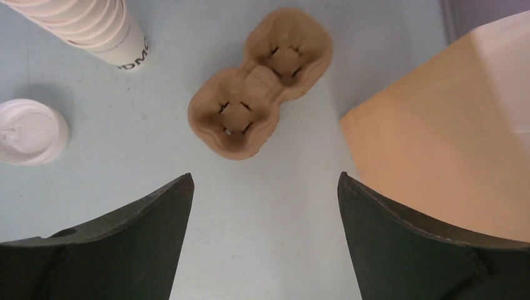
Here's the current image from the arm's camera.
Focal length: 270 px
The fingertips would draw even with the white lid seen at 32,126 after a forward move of 18.5 centimeters.
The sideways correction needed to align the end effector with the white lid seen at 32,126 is 33.4 centimeters to the left.
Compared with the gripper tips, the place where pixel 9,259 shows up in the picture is lower.
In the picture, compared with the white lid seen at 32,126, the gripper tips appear lower.
